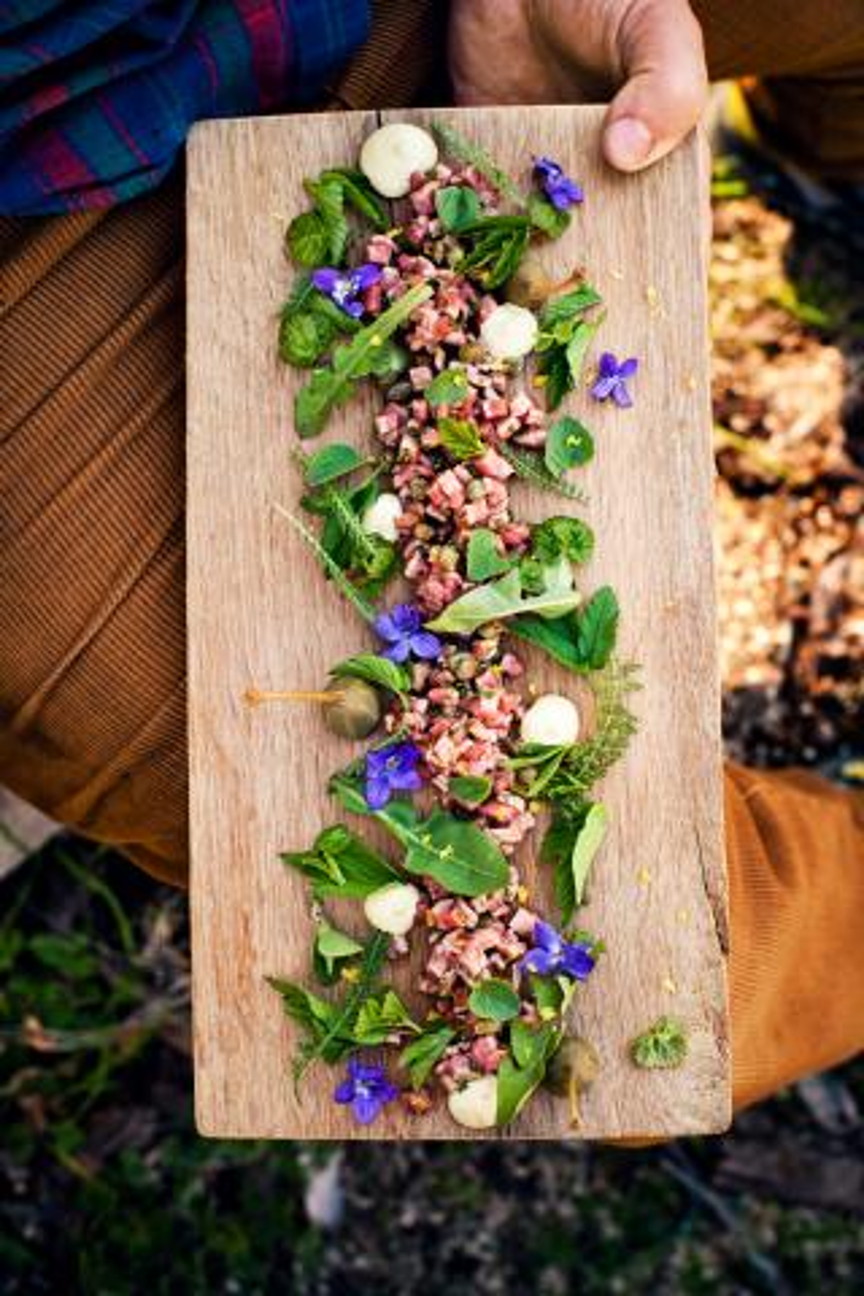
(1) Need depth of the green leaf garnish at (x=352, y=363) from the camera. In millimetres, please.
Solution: around 762 mm
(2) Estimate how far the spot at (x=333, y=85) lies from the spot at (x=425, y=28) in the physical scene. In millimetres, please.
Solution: around 46 mm
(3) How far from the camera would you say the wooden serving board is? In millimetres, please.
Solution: around 777 mm
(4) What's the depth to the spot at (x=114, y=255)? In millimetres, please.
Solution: around 798 mm
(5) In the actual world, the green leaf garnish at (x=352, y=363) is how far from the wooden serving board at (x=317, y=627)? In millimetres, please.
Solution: around 90 mm
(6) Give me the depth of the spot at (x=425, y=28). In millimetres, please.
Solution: around 830 mm
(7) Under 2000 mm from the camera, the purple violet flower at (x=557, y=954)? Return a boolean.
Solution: true
